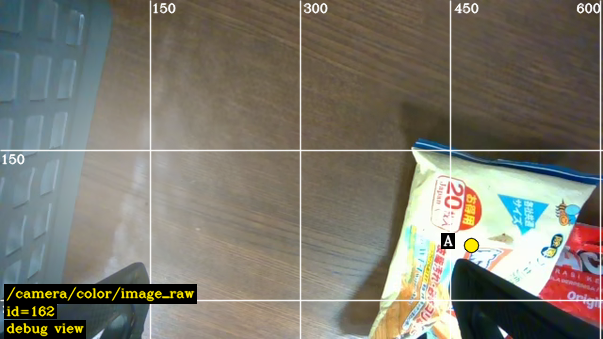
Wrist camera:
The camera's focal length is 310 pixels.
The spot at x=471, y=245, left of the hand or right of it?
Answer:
right
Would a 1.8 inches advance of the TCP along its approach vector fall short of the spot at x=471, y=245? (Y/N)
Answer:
Y
